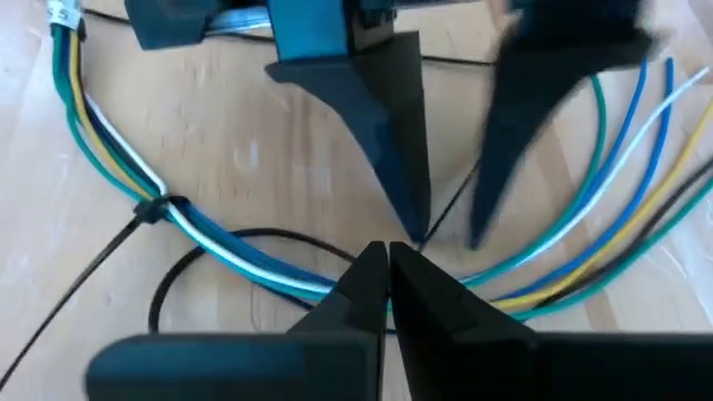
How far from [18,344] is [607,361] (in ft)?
0.54

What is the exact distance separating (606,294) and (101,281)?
7.27 inches

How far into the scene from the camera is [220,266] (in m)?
0.13

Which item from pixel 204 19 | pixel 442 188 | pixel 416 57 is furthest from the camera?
pixel 442 188

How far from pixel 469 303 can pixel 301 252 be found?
0.08 m

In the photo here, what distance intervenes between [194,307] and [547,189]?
0.14m

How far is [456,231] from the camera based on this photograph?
0.461 ft

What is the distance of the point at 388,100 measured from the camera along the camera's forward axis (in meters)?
0.10

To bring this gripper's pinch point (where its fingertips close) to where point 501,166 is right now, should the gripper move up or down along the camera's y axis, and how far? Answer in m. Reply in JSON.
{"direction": "up", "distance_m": 0.028}

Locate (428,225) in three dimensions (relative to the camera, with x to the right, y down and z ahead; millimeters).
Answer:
(28, 10, 135)

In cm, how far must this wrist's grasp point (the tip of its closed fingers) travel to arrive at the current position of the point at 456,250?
4.0

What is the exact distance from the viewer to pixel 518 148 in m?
0.10

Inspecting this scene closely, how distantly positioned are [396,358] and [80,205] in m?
0.13

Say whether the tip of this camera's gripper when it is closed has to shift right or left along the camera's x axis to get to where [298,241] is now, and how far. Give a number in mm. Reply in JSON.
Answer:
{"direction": "left", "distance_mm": 32}

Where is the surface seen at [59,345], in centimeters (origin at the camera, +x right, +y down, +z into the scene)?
(-9.9, 4.9, 12.0)

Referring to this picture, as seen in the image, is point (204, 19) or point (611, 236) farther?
point (611, 236)

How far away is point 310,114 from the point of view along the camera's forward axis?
0.520ft

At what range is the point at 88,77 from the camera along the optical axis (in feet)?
0.53

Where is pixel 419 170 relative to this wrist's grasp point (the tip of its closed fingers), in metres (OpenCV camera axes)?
(0.012, -0.028, 0.017)

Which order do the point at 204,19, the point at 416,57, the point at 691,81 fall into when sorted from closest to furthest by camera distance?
the point at 204,19 < the point at 416,57 < the point at 691,81

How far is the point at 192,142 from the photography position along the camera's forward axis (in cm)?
15.1

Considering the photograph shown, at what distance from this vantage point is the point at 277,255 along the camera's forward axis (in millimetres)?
134

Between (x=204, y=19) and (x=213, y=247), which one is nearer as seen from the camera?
(x=204, y=19)

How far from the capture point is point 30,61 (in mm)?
163

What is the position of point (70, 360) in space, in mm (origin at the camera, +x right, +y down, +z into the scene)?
(-94, 53, 118)
